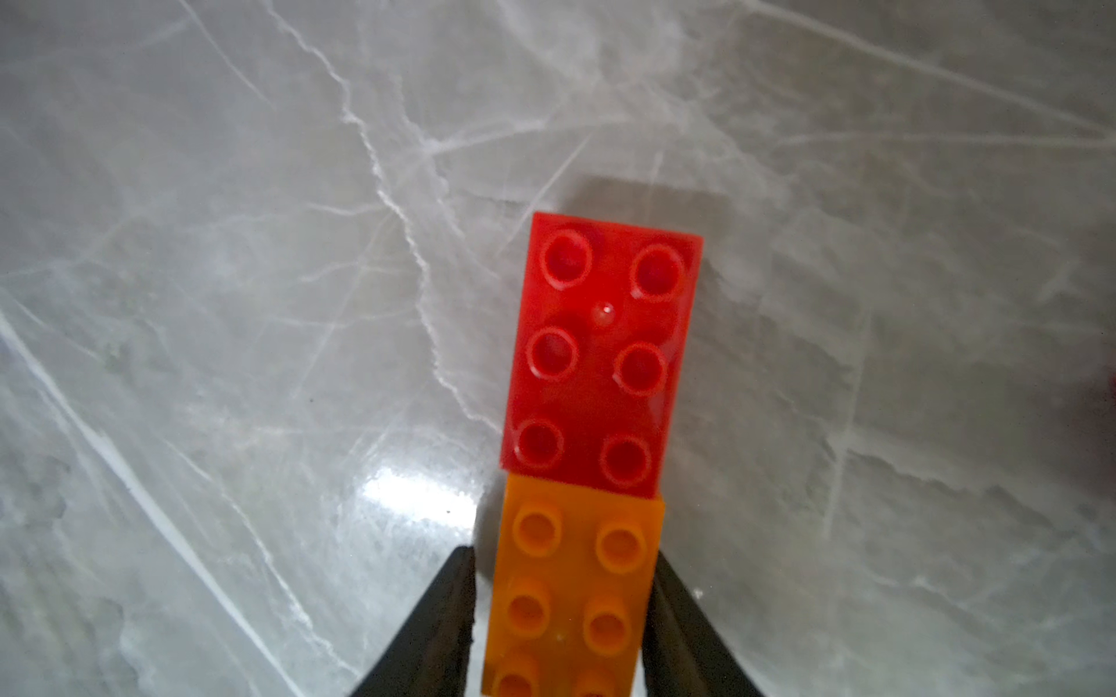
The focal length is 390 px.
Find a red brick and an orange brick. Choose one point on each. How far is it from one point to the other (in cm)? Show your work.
Red brick: at (604, 355), depth ≈ 7.3 cm
Orange brick: at (574, 604), depth ≈ 7.9 cm
Difference across the image ≈ 4.7 cm
Depth difference = 7.9 − 7.3 = 0.6 cm
Distance = √(difference across the image² + depth difference²) = √(4.7² + 0.6²) = 4.7 cm
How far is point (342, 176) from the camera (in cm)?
9.5
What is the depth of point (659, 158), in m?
0.088
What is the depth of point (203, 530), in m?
0.108
